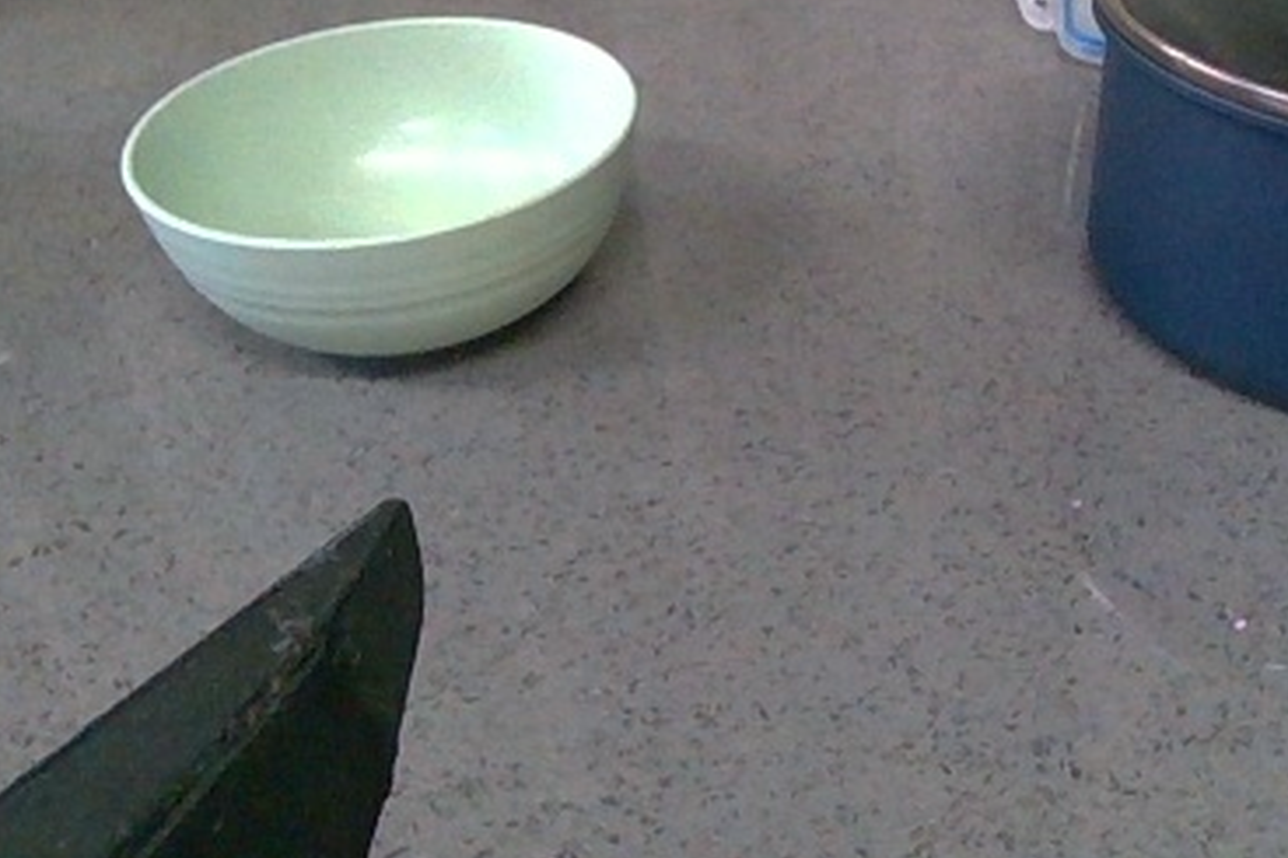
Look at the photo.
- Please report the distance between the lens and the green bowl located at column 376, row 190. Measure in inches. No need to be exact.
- About 17 inches.
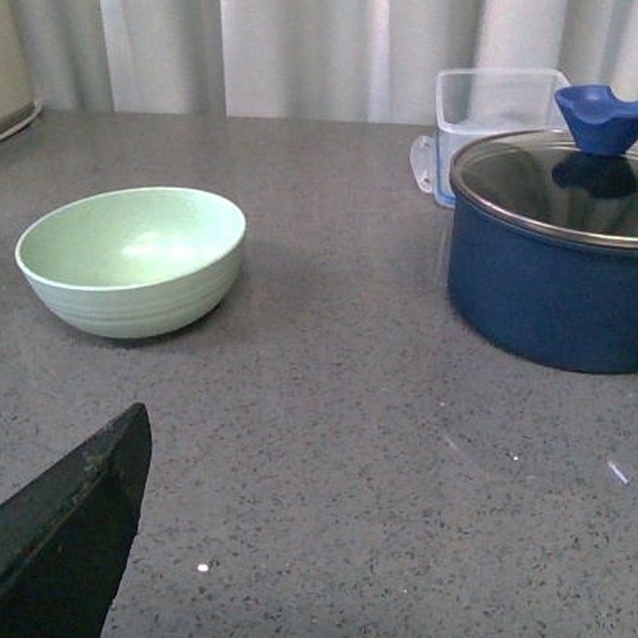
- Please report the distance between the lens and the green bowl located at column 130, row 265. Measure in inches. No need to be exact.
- About 17 inches.
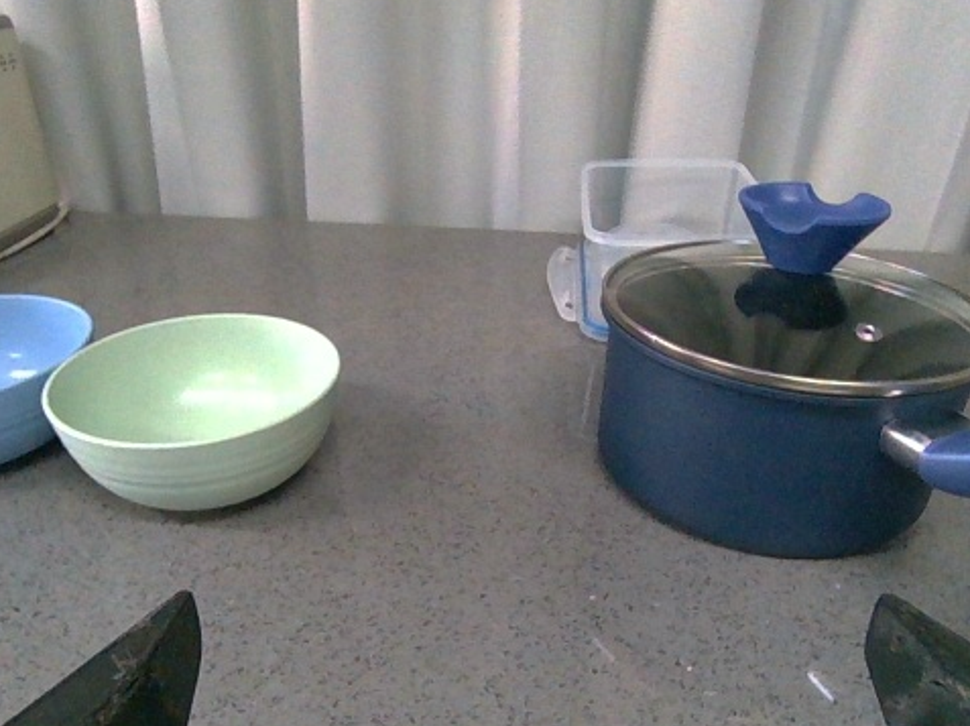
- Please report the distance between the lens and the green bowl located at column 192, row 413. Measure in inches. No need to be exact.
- About 17 inches.
